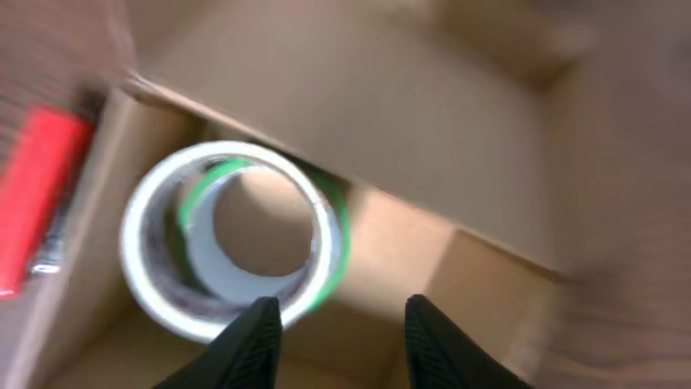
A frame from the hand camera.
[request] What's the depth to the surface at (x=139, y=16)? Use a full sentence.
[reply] The picture puts the surface at (x=139, y=16) at a depth of 11.4 centimetres.
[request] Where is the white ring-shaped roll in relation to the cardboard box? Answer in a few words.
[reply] Inside the cardboard box.
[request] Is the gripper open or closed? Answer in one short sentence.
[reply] The gripper is open.
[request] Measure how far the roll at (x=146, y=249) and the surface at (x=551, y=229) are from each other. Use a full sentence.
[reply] Measured in 3D, the distance from the roll at (x=146, y=249) to the surface at (x=551, y=229) is 18.3 centimetres.
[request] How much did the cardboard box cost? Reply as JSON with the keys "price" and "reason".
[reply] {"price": null, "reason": "The photo can't show what the box cost."}
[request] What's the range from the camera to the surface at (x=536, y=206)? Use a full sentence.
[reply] From the lens, the surface at (x=536, y=206) is about 16.0 centimetres away.
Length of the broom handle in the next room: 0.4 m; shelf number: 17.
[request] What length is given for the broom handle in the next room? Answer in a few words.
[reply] 0.4 m
